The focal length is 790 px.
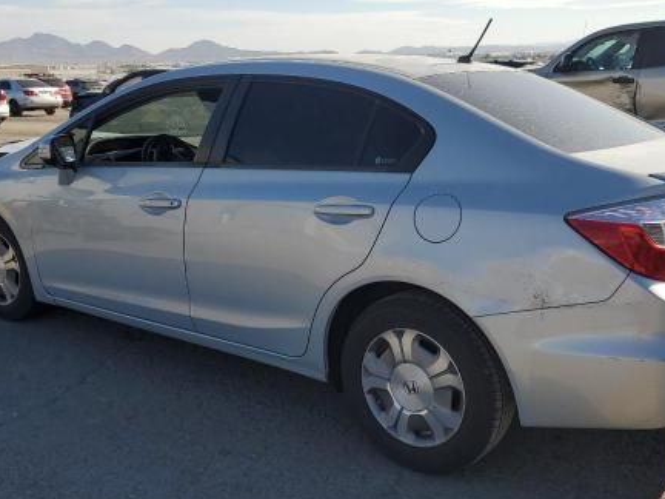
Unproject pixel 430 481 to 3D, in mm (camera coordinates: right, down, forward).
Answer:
(388, 919, 3104)

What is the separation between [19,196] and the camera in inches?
188

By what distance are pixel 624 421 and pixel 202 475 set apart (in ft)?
5.43

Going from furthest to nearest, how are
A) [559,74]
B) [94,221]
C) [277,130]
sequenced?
[559,74]
[94,221]
[277,130]

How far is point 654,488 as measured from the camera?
3.00m

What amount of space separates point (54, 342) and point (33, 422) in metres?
1.07

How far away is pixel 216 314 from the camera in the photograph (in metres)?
3.78

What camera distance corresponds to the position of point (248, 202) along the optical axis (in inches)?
140

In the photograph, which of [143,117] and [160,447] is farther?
[143,117]

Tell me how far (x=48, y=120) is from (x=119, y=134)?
76.5 ft

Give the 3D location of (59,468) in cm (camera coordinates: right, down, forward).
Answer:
(-112, 90, 328)

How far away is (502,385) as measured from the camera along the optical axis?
2.91 m

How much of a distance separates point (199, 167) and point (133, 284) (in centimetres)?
77

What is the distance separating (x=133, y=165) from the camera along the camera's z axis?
417 centimetres

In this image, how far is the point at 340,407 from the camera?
12.5 ft

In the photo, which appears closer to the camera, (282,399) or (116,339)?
(282,399)

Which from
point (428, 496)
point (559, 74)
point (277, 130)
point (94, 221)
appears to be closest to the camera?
point (428, 496)

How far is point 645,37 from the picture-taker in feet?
31.8

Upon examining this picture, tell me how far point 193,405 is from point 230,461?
0.60m

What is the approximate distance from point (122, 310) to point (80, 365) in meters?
0.40

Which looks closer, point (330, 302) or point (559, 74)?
point (330, 302)

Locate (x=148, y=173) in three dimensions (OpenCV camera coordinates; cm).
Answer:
(-93, -38, 405)

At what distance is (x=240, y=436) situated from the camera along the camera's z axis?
354cm
